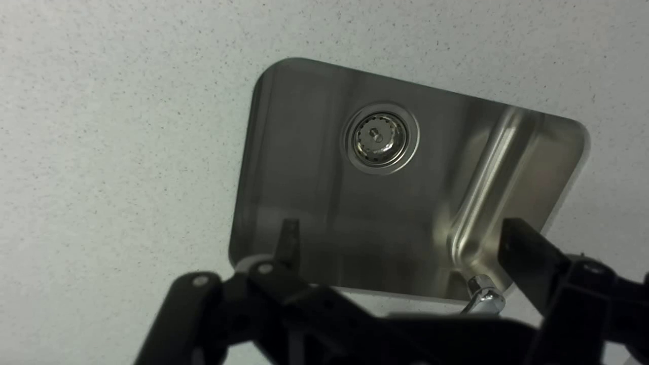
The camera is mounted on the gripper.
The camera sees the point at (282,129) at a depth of 515 mm.
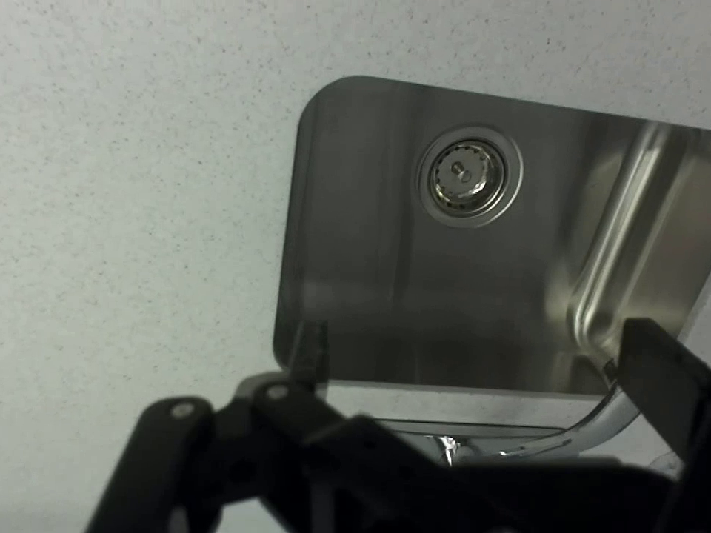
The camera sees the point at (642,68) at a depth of 377 mm.
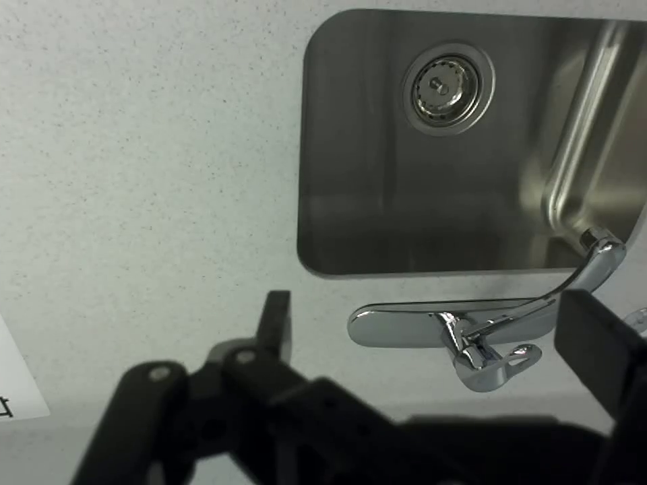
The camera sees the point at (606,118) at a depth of 592 mm.
